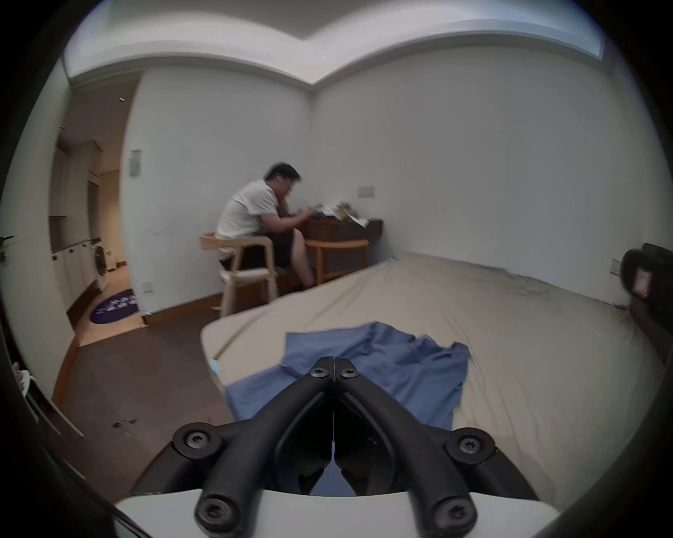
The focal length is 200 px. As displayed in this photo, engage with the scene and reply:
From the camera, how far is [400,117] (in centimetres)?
126.7

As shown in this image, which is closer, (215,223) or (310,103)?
(215,223)

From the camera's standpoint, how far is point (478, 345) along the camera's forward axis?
438 millimetres

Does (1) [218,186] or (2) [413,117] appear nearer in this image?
(2) [413,117]

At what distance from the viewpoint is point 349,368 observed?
0.298 ft

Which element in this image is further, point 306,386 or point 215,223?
point 215,223

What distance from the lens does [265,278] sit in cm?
117.4

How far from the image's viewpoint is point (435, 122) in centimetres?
110.3

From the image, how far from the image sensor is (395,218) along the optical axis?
1555mm

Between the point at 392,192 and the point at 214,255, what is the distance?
1609 millimetres

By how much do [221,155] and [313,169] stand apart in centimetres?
101.6

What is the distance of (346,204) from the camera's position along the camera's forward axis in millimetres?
1744

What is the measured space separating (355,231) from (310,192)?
42.26 inches

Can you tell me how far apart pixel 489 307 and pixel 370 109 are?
1.813 meters

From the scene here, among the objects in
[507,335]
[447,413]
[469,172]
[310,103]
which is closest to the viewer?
[447,413]

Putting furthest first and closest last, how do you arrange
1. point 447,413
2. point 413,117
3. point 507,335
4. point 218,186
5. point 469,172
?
1. point 218,186
2. point 413,117
3. point 469,172
4. point 507,335
5. point 447,413

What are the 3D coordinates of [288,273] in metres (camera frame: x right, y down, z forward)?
(-0.352, 0.027, 1.430)

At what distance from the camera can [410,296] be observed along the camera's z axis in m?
0.760

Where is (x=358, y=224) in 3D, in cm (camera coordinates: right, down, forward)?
(15.2, -32.4, 138.4)

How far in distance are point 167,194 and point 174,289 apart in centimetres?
78.6

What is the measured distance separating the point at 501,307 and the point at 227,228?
150.1cm

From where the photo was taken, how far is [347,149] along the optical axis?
5.581 ft

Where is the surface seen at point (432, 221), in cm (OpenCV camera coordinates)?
(71.3, -35.9, 135.1)
